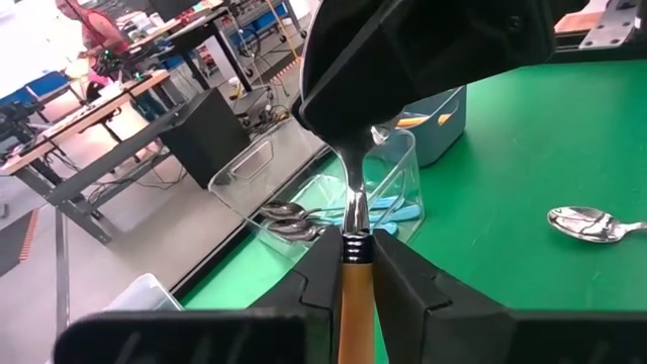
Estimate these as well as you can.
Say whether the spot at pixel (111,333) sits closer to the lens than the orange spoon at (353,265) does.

yes

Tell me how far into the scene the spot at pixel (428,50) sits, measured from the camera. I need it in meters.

roughly 0.107 meters

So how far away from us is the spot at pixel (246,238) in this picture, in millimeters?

roughly 506 millimeters

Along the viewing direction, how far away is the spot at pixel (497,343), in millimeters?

roughly 41 millimeters

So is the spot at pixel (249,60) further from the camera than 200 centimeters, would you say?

yes

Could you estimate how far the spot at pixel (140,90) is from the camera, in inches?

roughly 94.9 inches

